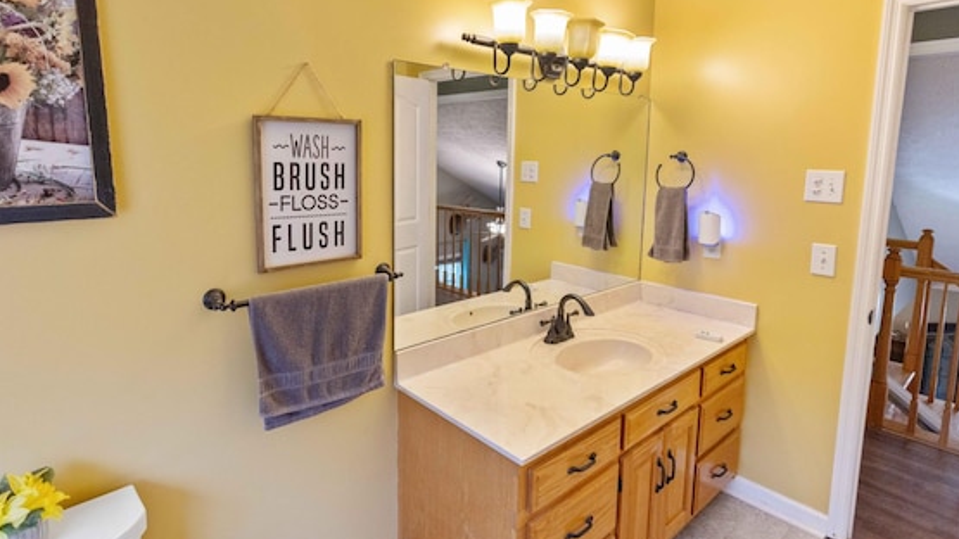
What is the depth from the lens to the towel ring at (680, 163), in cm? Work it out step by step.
Opposite edges: (655, 170), (696, 170)
Real span across the view ≈ 18.8 cm
Apparent span = 696 - 655 = 41 px
Focal length ≈ 510 px
Distance from the camera = focal length × real span / apparent span = 510 × 18.8 / 41 = 233.9 cm
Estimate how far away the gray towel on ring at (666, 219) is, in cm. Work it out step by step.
Opposite edges: (671, 186), (668, 262)
Real span across the view ≈ 34.7 cm
Apparent span = √((671 - 668)² + (262 - 186)²) = 76 px
Distance from the camera = focal length × real span / apparent span = 510 × 34.7 / 76 = 232.9 cm
